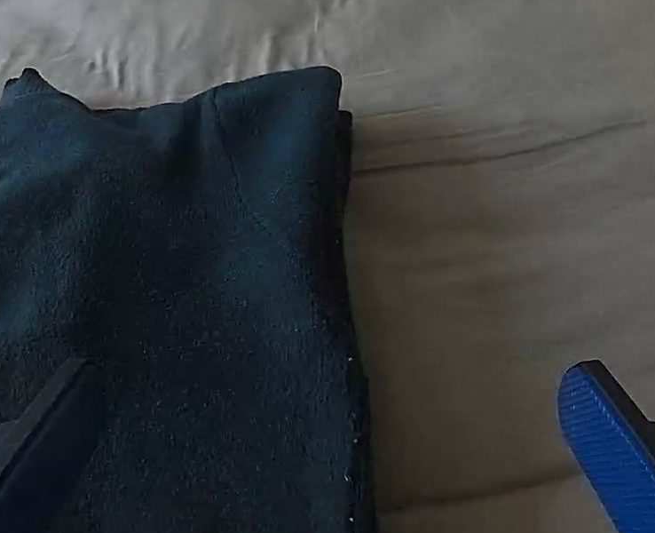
point (x=303, y=39)/point (x=494, y=489) closer to camera = point (x=494, y=489)
point (x=552, y=96) distance from viewpoint = 277 mm
point (x=53, y=410) or point (x=215, y=158) in front = point (x=53, y=410)
excess range of point (x=90, y=109) relative to point (x=257, y=283) = 114 mm
